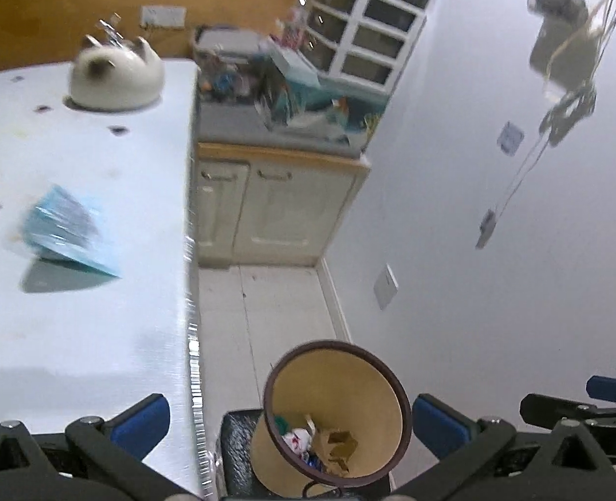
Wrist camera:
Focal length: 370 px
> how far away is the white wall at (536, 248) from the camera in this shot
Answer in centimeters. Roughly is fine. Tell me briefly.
The camera sees the white wall at (536, 248) at a depth of 58 cm.
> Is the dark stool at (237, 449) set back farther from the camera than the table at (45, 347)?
Yep
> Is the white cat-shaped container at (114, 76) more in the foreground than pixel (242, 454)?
Yep
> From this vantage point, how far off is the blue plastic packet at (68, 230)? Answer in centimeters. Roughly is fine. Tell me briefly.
The blue plastic packet at (68, 230) appears at a camera distance of 26 cm.
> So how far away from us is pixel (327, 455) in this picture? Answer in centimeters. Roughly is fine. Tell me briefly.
The distance between the lens and pixel (327, 455) is 66 cm.
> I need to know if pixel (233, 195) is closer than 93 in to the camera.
Yep
